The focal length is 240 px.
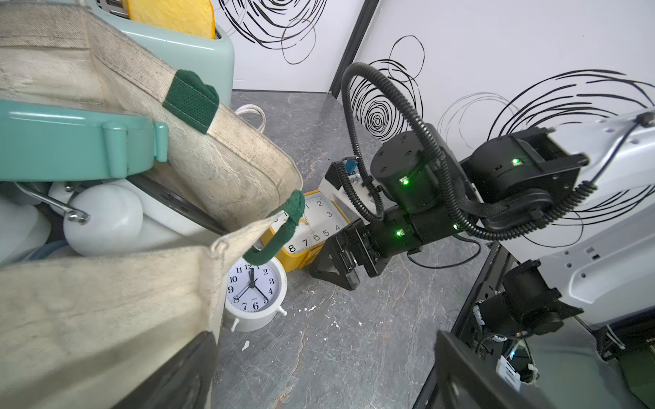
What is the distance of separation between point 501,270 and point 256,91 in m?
0.80

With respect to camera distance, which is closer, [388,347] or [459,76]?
[388,347]

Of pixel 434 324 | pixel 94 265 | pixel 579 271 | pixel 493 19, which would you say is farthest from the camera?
pixel 493 19

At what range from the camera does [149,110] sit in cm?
20.9

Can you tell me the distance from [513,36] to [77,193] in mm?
810

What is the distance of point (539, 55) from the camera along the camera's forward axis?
1.747ft

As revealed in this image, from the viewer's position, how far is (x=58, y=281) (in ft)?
0.27

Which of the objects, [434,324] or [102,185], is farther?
[434,324]

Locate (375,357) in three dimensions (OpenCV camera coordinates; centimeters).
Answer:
(6.8, 20.3, 33.3)

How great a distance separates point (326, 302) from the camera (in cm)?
35.4

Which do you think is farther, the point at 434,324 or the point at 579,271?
the point at 434,324

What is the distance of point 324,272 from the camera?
32.5 cm

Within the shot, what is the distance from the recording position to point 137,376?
0.11m

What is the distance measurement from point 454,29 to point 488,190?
604 millimetres

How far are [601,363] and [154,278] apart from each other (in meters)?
0.86

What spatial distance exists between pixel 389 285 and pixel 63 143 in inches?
16.80

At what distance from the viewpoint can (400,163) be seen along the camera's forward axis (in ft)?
0.72

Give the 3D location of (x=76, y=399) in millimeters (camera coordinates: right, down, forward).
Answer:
(-109, 79, 100)

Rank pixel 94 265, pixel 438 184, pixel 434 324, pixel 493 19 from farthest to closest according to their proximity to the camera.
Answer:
pixel 493 19
pixel 434 324
pixel 438 184
pixel 94 265

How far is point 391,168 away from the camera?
22.5 centimetres

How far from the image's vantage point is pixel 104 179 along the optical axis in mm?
168

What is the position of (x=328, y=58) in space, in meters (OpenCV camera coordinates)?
(0.003, -0.464, 0.805)

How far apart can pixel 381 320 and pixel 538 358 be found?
1.177ft
